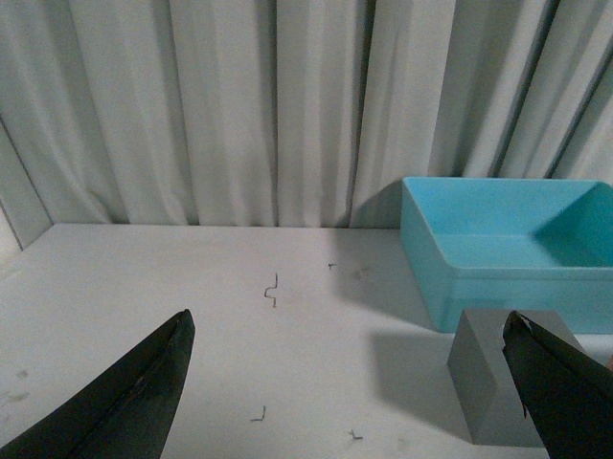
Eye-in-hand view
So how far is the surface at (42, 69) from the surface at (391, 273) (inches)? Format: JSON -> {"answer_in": 21.8}
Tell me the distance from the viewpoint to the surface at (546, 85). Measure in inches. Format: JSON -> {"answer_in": 19.9}
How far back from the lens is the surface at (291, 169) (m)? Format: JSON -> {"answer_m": 0.579}
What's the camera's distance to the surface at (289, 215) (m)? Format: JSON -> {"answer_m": 0.636}
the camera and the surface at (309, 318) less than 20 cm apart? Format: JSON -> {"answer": false}
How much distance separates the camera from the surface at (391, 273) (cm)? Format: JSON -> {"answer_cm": 54.5}
